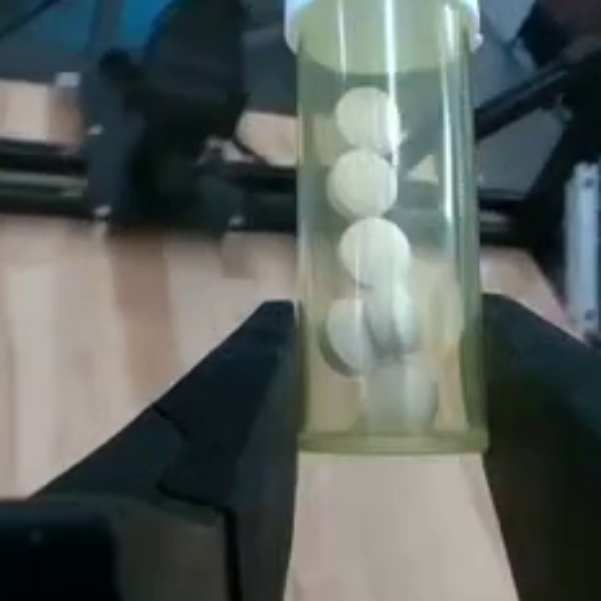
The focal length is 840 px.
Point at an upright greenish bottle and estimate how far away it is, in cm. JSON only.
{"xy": [377, 199], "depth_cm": 10.0}
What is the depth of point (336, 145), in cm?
10.4
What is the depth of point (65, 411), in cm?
51.7
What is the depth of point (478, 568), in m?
0.516
